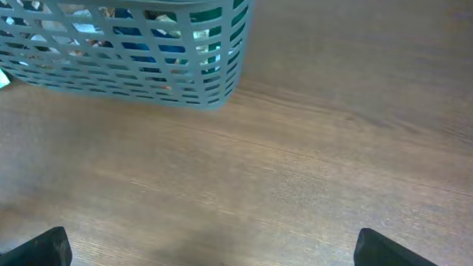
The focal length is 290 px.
> What distance along the pointing axis separates the jaws from the basket at pixel (x=133, y=41)? In cm, please. Digits only.
20.5
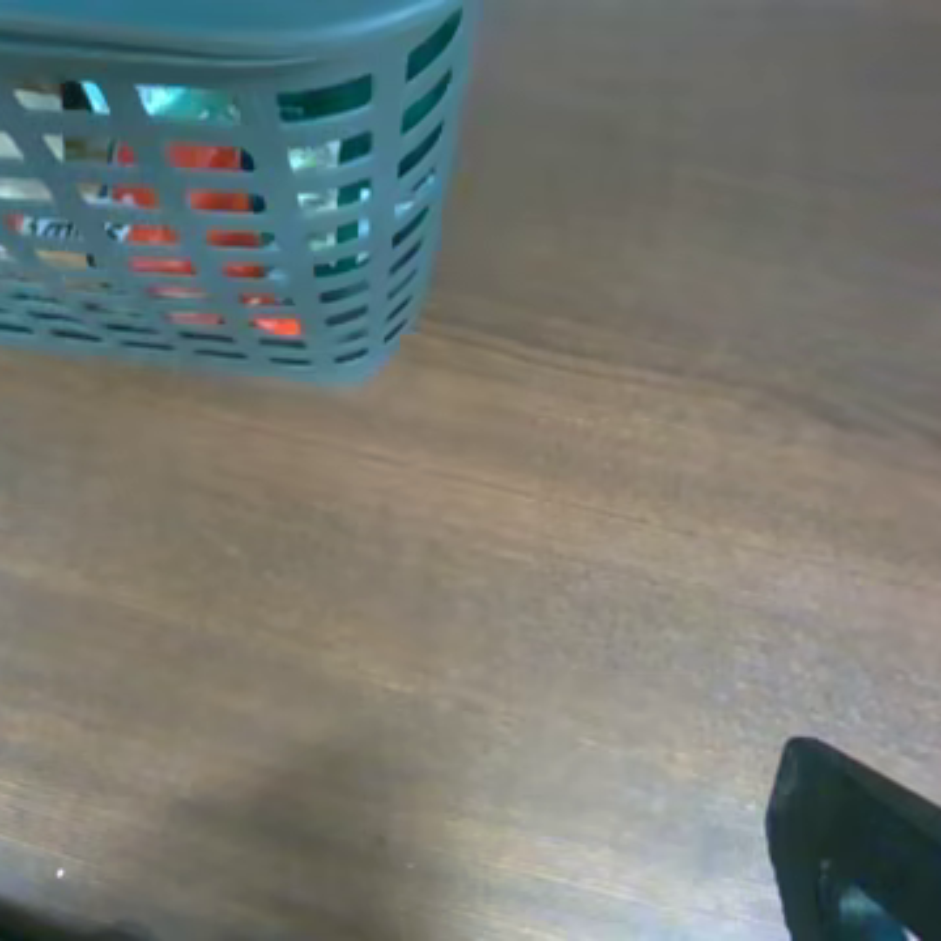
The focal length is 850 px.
> What distance along the pointing axis separates the jaws from the basket at pixel (x=77, y=181)? In cm, please. Digits only.
20.5
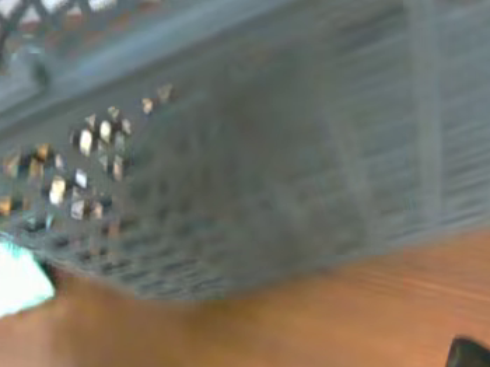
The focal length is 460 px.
> What distance along the pointing axis separates the jaws from the basket at pixel (x=219, y=115)? In cm, please. Digits only.
11.2
